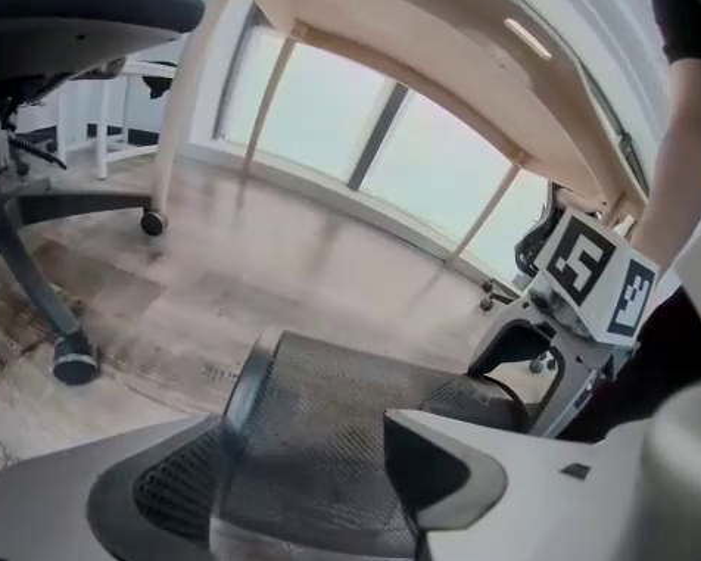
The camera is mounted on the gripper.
The spot at pixel (336,317) has a depth from the camera of 0.508m.
The nearer to the camera, of the spot at pixel (255,330) and the spot at pixel (339,206), is the spot at pixel (255,330).
The depth of the spot at pixel (340,156) is 1.336m.
Looking through the camera, the spot at pixel (218,118) is about 1.092m away.
By my estimate, the spot at pixel (492,308) is 1.173m from the camera.
Along the camera's viewing axis, the spot at pixel (105,321) is 0.223m out.
